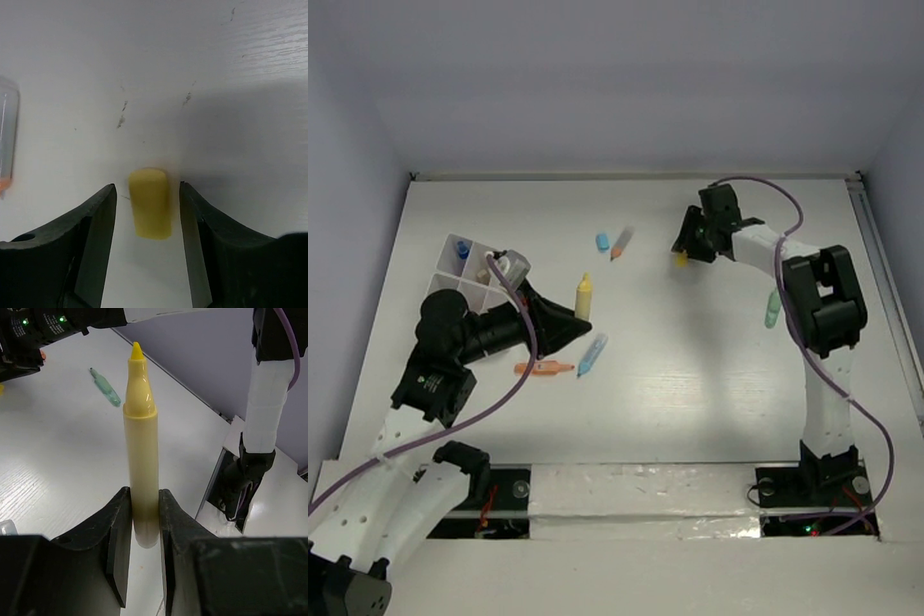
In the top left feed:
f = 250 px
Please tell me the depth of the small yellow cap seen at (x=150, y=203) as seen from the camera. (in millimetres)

about 146 mm

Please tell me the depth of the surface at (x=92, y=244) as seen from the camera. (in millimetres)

about 97 mm

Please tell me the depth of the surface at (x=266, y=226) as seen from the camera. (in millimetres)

about 134 mm

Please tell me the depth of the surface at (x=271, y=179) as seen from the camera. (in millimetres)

about 127 mm

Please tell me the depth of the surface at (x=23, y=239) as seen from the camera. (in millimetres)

about 73 mm

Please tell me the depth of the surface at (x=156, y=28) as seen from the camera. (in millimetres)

about 133 mm

